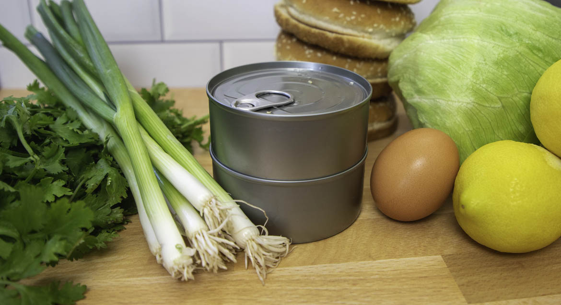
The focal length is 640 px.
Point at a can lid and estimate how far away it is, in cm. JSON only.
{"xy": [289, 88], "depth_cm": 33.6}
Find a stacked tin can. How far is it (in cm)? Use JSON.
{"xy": [290, 144], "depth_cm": 30.3}
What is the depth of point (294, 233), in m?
0.326
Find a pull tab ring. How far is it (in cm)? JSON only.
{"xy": [260, 102], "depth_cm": 31.7}
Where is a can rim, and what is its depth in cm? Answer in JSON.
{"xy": [288, 65], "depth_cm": 36.4}
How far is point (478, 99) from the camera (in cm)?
35.8
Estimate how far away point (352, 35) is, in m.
0.412
